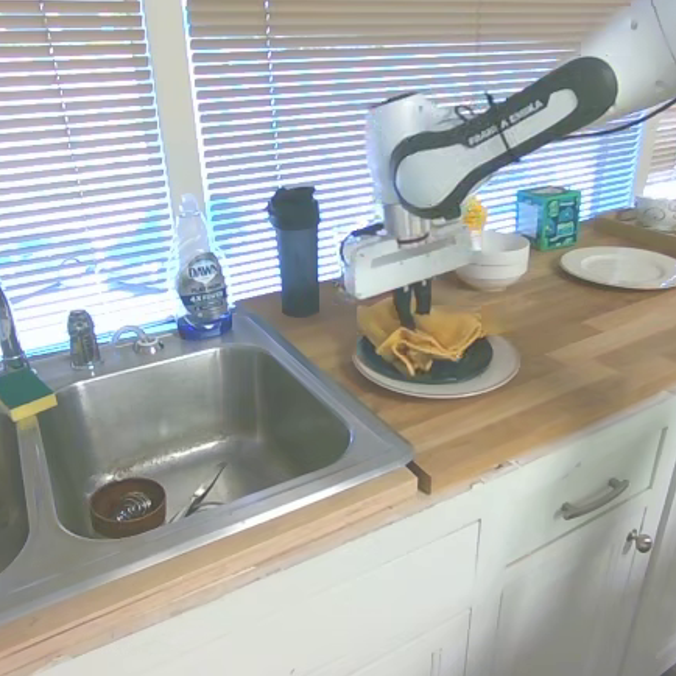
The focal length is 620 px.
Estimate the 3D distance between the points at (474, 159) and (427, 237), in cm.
21.0
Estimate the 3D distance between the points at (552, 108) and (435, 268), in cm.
32.3
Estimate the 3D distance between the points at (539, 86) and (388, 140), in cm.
22.0
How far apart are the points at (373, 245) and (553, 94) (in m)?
0.310
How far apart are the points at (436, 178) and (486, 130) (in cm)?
7.3
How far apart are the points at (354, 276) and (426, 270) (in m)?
0.115
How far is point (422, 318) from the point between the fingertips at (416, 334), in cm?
3.1
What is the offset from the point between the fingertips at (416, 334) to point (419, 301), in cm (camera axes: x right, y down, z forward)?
0.0, -4.9, -3.3
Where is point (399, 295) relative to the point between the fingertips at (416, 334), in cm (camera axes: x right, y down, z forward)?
-3.1, -5.8, -3.9
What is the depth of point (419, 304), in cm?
92.7
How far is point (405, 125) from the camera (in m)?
0.782
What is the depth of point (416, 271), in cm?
89.5
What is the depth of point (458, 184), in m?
0.687
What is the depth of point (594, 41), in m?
0.610
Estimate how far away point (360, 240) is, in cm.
85.5
